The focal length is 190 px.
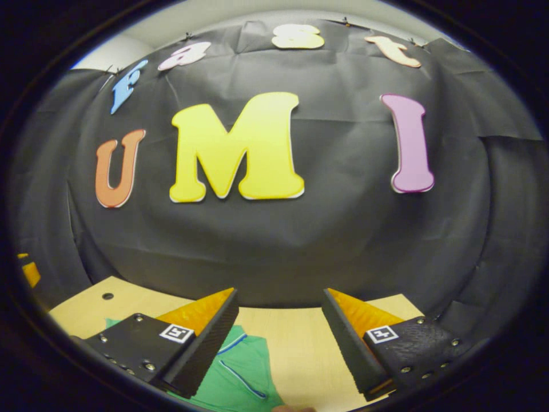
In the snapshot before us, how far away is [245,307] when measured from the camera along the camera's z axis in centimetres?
45.5

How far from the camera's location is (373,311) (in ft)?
0.290

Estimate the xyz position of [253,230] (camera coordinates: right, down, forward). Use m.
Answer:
(-0.049, 0.064, 0.421)

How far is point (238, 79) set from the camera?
422 mm

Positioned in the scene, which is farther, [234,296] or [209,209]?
[209,209]

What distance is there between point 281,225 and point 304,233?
0.189 ft

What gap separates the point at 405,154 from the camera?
362 mm

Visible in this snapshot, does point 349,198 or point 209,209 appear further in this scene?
point 209,209

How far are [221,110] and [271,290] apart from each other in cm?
56.4

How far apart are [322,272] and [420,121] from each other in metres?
0.554

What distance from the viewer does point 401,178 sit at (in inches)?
14.63

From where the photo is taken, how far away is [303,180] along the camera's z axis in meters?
0.409

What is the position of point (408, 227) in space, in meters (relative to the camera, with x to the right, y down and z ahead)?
(0.350, 0.061, 0.386)

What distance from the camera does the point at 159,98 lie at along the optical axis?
1.421 feet

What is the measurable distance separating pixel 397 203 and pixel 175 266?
2.072 ft

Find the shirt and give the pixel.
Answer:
(239, 372)

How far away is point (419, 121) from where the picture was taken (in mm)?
338

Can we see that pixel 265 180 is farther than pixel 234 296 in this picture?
Yes
